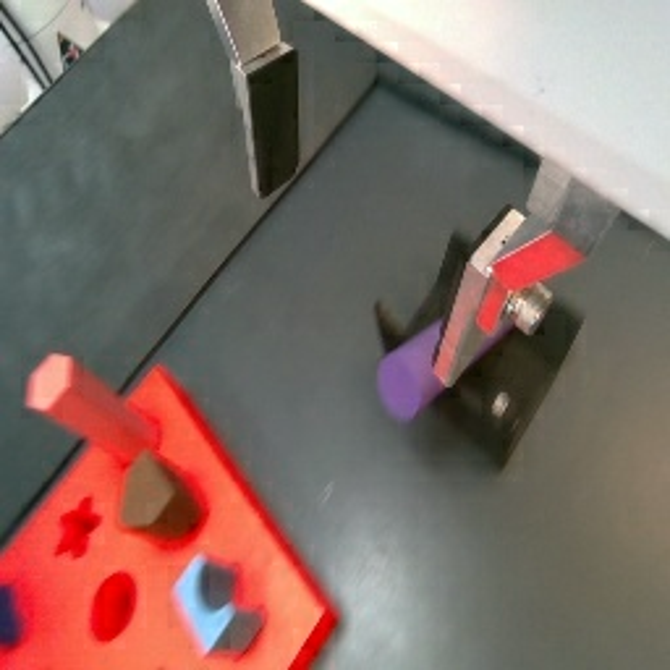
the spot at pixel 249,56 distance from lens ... 5.8 inches.
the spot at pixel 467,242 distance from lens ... 14.4 inches.
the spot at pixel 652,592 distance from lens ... 10.7 inches.
